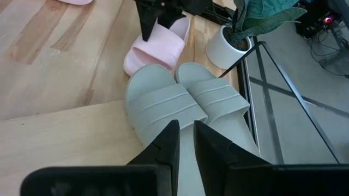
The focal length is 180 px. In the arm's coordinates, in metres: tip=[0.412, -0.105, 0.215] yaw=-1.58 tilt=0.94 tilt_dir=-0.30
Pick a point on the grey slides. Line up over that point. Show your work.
Grey slides: at (164, 104)
Going straight down, the gripper lands at: (130, 171)
Offset right in the picture ≈ 0.022 m
Offset up in the picture ≈ 0.079 m
Picture right, in the arm's axes = (cos(yaw), sin(yaw)) = (cos(-1.58), sin(-1.58)) = (-0.009, -1.000)
Picture up, in the arm's axes = (-sin(yaw), cos(yaw)) = (1.000, -0.009)
Move = offset right × picture right + offset up × picture up = 0.022 × (-0.009, -1.000) + 0.079 × (1.000, -0.009) = (0.079, -0.023) m
Goal = tip + move = (0.412, -0.105) + (0.079, -0.023) = (0.491, -0.128) m
Distance to move = √(0.079² + (-0.023)²) = 0.082 m
Lined up to begin with (within 0.02 m)? 0.082 ≥ 0.02, so no
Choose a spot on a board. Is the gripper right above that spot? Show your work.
Board: at (65, 128)
Going straight down, the gripper lands at: (130, 171)
Offset right in the picture ≈ -0.100 m
Offset up in the picture ≈ 0.044 m
Picture right, in the arm's axes = (cos(yaw), sin(yaw)) = (cos(-1.58), sin(-1.58)) = (-0.009, -1.000)
Picture up, in the arm's axes = (-sin(yaw), cos(yaw)) = (1.000, -0.009)
Move = offset right × picture right + offset up × picture up = -0.100 × (-0.009, -1.000) + 0.044 × (1.000, -0.009) = (0.045, 0.100) m
Goal = tip + move = (0.412, -0.105) + (0.045, 0.100) = (0.457, -0.005) m
Distance to move = √(0.045² + 0.100²) = 0.110 m
Lined up (within 0.02 m)? 0.110 ≥ 0.02, so no
